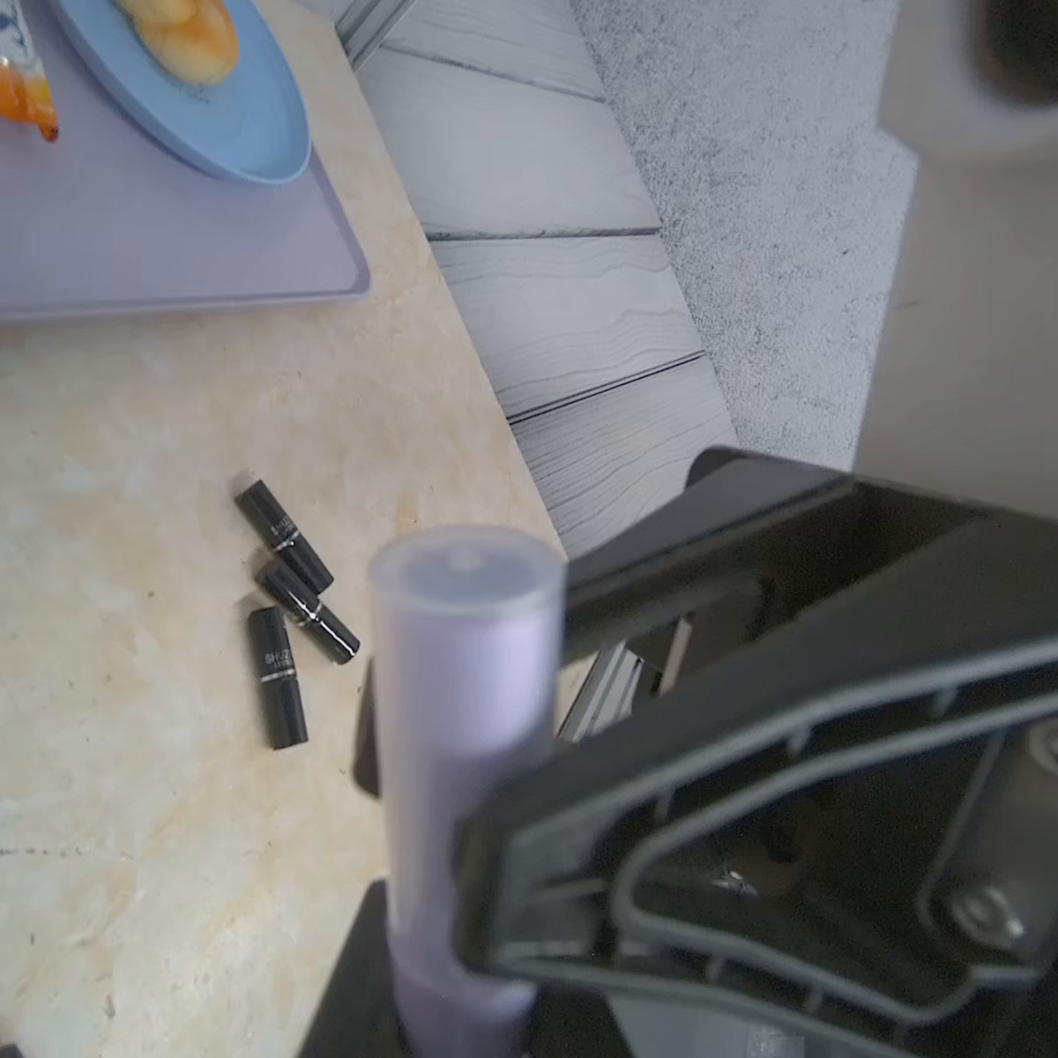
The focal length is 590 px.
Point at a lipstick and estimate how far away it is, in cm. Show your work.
Pixel: (279, 582)
Edges: (265, 565), (353, 656)
Apparent size = √((353 - 265)² + (656 - 565)²) = 127 px
Real size ≈ 7.8 cm
Depth = focal length × real size / apparent size = 590 × 7.8 / 127 = 36.2 cm
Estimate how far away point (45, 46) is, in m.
0.33
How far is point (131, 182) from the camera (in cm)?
35.4
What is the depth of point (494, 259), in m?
0.67
